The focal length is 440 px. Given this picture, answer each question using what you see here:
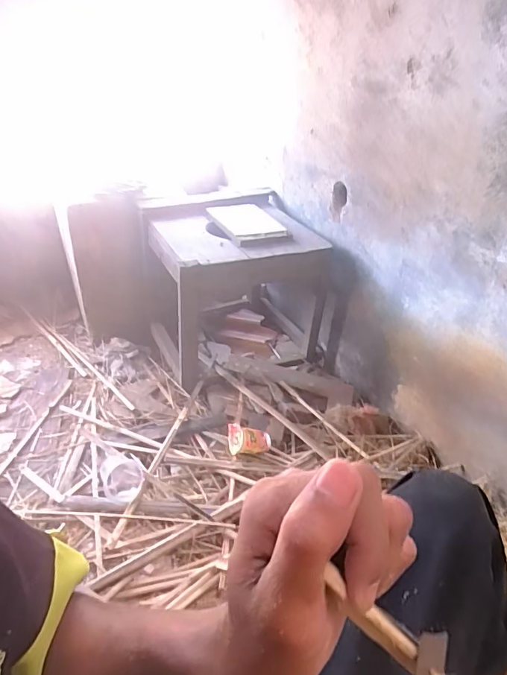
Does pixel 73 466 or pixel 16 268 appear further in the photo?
pixel 16 268

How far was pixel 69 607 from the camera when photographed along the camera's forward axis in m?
0.317

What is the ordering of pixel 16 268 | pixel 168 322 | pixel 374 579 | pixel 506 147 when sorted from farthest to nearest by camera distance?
pixel 16 268 → pixel 168 322 → pixel 506 147 → pixel 374 579

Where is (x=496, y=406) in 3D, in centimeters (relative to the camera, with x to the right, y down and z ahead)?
(51.0, 14.5, 93.2)

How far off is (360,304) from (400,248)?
22.5 cm

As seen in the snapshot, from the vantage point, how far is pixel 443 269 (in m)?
0.956

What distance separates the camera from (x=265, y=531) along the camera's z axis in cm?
17.0

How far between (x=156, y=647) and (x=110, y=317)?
153.7cm

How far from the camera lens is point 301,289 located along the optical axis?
1515 mm

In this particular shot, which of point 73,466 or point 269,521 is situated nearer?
point 269,521

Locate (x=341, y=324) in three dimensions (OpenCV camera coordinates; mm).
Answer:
(270, -40, 1354)

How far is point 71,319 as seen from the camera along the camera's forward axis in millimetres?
1750

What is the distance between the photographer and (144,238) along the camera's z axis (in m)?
1.429

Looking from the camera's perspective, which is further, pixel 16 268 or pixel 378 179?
pixel 16 268

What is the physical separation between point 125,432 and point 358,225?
81.9 centimetres

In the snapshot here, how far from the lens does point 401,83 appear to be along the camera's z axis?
924mm

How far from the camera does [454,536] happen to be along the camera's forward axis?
36.9cm

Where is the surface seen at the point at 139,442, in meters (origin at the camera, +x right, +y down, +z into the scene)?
(-0.287, 0.264, 1.119)

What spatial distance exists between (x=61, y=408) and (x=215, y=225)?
27.08 inches

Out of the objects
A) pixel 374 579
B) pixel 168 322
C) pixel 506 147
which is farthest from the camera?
pixel 168 322

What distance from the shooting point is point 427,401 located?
1125 mm

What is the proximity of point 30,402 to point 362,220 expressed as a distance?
1062mm

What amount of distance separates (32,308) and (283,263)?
112.1cm
